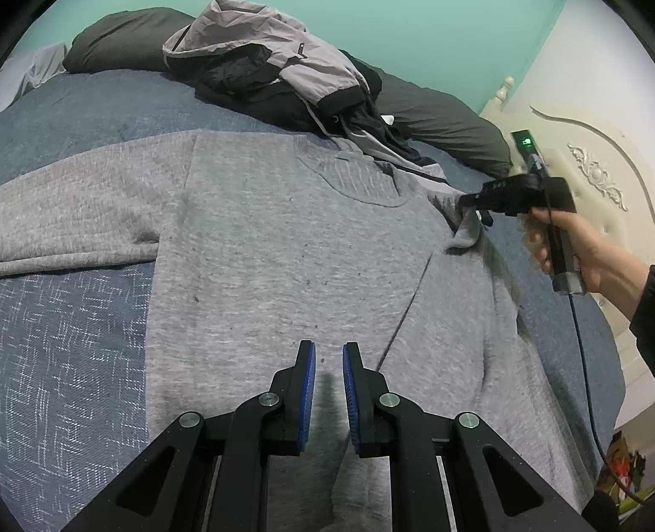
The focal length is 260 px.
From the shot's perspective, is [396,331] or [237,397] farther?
[396,331]

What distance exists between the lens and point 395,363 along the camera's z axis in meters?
0.174

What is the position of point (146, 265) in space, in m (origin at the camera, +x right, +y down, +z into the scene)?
(-0.123, -0.002, 0.148)

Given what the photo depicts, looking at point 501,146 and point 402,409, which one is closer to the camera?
point 402,409

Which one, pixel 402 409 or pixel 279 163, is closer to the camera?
pixel 402 409

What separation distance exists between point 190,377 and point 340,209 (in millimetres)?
218

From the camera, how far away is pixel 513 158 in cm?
89.1

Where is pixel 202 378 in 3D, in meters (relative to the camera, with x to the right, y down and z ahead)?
(-0.064, 0.056, 0.113)

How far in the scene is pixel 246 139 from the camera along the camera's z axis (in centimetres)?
29.5

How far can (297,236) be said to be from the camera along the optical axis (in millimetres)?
217

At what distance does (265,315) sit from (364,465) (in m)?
0.108

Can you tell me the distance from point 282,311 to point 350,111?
0.416 meters

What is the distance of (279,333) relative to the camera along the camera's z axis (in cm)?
15.1

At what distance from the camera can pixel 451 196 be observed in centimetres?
40.6

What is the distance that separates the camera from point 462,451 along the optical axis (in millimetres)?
51

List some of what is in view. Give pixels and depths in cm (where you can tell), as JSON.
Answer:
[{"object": "bed", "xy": [64, 338]}, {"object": "grey sweater", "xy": [293, 262], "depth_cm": 19.5}]

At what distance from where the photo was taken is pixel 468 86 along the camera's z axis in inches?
36.07

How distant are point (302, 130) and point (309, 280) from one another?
353mm
